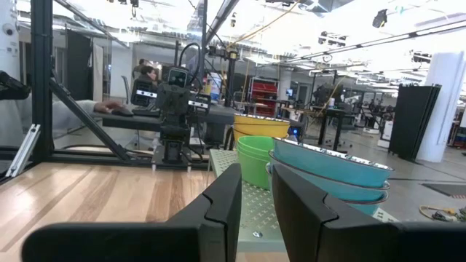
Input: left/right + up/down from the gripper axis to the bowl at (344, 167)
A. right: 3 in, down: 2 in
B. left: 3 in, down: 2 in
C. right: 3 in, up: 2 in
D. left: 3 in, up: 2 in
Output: A.
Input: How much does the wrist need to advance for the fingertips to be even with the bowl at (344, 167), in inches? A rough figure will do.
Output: 4 in
